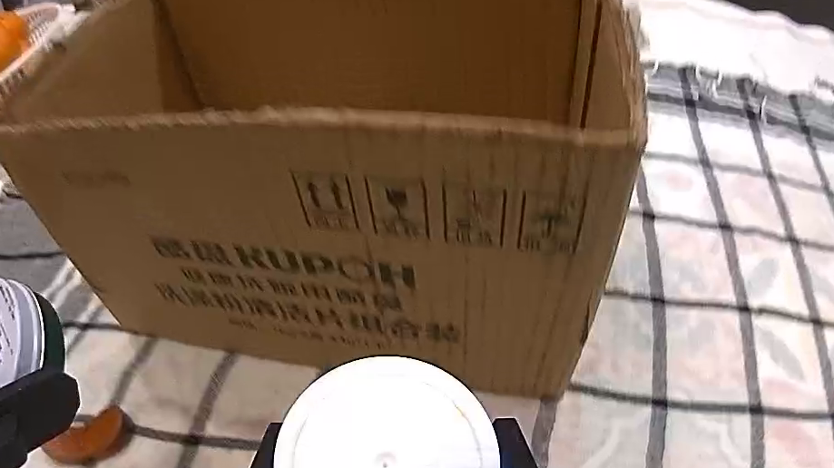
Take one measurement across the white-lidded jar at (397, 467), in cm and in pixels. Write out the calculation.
Physical size ≈ 3.9 cm
Endpoints: (273, 467), (501, 467)
Size in the image = 501 - 273 = 228 px
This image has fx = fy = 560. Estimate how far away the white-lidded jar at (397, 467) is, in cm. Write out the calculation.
Distance from the camera = focal length * physical size / size in the image = 560 * 3.9 / 228 = 9.6 cm
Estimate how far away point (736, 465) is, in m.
0.210
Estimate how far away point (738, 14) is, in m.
0.472
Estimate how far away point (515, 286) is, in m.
0.175
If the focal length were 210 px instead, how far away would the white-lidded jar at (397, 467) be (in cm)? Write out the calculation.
Distance from the camera = focal length * physical size / size in the image = 210 * 3.9 / 228 = 3.6 cm
